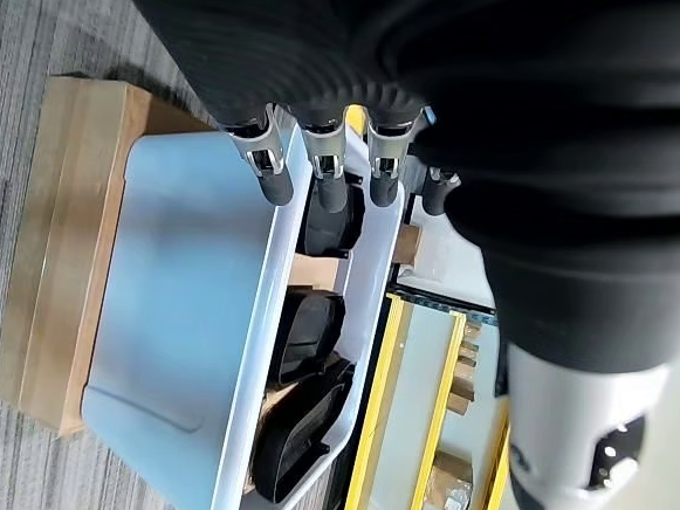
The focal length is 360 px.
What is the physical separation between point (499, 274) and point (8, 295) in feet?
2.143

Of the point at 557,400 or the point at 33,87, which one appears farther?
the point at 33,87

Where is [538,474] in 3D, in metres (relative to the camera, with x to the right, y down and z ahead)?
(0.039, 0.044, 0.069)

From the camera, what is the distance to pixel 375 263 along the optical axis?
2.095 ft

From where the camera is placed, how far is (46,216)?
1.605ft

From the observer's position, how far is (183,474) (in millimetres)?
318

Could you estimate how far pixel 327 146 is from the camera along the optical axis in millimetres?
149

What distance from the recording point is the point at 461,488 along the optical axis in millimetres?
1389

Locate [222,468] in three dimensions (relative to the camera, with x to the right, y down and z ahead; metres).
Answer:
(-0.097, 0.177, 0.296)

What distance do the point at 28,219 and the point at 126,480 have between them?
0.593m

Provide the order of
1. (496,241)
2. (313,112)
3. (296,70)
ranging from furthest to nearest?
1. (313,112)
2. (296,70)
3. (496,241)

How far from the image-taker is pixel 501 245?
58mm

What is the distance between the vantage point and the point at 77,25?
52.2 centimetres

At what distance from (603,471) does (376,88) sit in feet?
0.293

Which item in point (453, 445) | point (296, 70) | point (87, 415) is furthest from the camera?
point (453, 445)

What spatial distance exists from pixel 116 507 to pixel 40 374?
478 mm

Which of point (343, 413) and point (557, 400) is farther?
point (343, 413)

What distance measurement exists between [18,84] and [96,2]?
0.158m

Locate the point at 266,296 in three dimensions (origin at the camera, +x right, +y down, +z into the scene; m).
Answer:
(-0.060, 0.034, 0.300)

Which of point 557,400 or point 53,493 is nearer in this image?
point 557,400

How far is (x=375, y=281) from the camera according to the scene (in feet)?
2.088

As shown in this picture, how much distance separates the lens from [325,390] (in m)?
0.530

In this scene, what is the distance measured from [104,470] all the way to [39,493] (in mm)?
119
